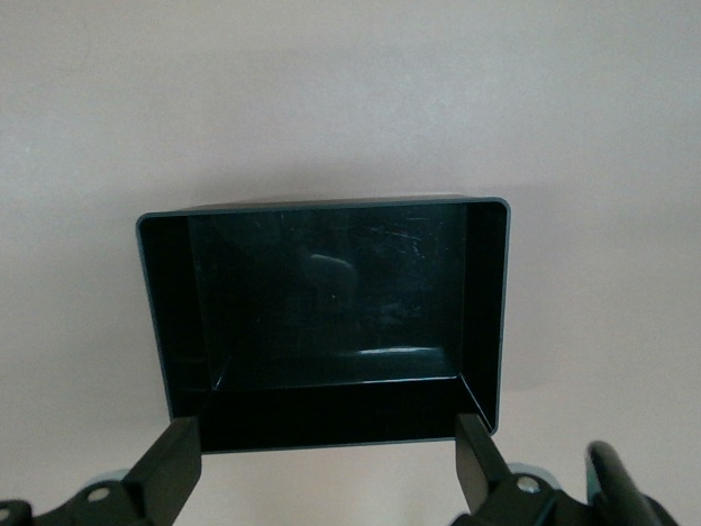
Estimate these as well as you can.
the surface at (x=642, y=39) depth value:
16.8 inches.
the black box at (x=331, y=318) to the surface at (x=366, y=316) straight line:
1.5 inches.
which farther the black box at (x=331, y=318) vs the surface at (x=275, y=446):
The black box at (x=331, y=318).
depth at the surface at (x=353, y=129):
17.6 inches.
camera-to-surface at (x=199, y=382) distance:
17.7 inches.
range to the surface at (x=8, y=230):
18.5 inches.
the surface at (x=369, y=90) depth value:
17.2 inches.
